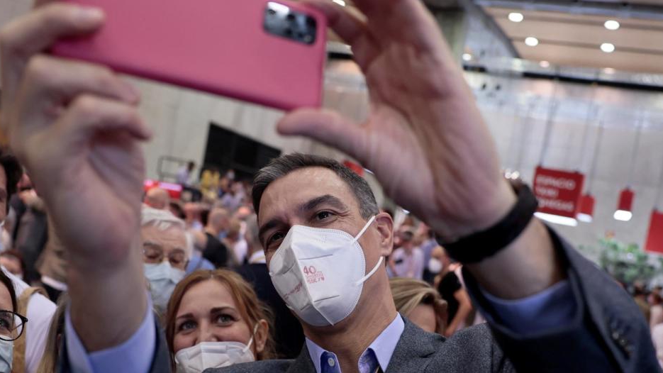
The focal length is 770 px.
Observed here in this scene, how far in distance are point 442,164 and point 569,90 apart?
708 inches

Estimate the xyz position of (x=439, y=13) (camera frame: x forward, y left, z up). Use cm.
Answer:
(1238, -173, 277)

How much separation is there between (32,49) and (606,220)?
2358 centimetres

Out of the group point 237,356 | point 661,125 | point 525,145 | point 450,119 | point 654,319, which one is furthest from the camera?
point 525,145

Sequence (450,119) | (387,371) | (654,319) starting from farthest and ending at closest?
(654,319)
(387,371)
(450,119)

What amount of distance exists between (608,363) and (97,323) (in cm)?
68

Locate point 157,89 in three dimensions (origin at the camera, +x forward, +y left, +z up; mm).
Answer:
(16531, 3739, 2075)

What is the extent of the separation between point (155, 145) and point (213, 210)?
8.78 meters

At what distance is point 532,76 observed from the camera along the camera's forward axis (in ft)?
59.7

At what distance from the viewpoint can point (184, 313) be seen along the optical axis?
8.47ft

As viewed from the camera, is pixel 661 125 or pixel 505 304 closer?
pixel 505 304

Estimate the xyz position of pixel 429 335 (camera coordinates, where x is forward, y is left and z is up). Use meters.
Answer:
(1.87, -0.24, -0.36)

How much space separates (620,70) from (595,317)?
17.1 meters

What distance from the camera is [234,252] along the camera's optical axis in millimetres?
7801

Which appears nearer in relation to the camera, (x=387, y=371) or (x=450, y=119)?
(x=450, y=119)

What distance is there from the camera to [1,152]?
9.34 ft

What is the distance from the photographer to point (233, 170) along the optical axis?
1965 cm

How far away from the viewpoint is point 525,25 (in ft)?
44.8

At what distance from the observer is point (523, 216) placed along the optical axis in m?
1.08

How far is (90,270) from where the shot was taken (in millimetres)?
947

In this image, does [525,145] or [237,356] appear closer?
[237,356]

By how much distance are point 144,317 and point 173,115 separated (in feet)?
53.4

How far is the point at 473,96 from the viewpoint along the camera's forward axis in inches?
40.7
